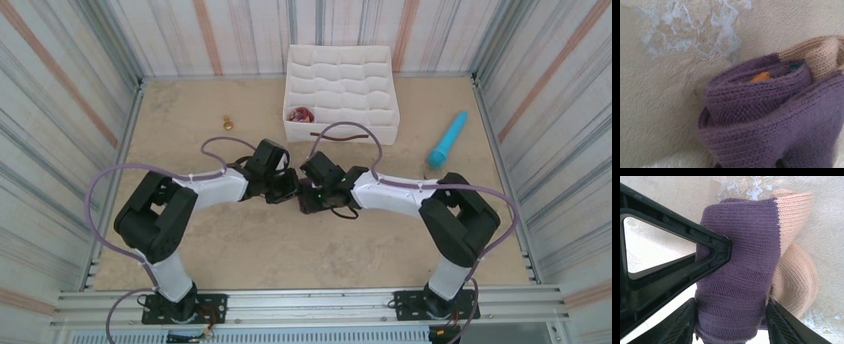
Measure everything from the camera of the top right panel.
### What is the depth value of the purple sock at pixel (x=767, y=119)? Measure in mm. Roughly is fine. Number only.
75

### Find the real distance, not the image one, between point (x=769, y=86) and the purple sock at pixel (x=767, y=119). Measure in mm. Roughly is fine. Number only.
11

### From the camera's point of view, which is nearer: point (x=759, y=132) or point (x=693, y=145)?
point (x=759, y=132)

### Which one is deeper in the image, point (x=750, y=55) or point (x=739, y=141)?
point (x=750, y=55)

### How much distance lies between point (x=693, y=145) and point (x=840, y=93), point to point? Measure in mm. Roughly is fine. Number only.
62

### How far back from the lens is point (x=769, y=86)? Measure in mm. Roughly is fine. Number only.
81

### I'd like the distance from the camera to point (x=840, y=93). Measure in mm. Roughly is fine. Number only.
89

